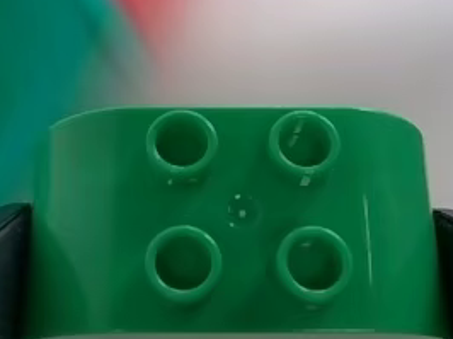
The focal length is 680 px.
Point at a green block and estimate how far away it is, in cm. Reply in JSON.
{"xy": [196, 229], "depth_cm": 8.5}
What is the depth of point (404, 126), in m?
0.097
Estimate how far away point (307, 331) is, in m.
0.084
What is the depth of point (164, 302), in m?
0.085
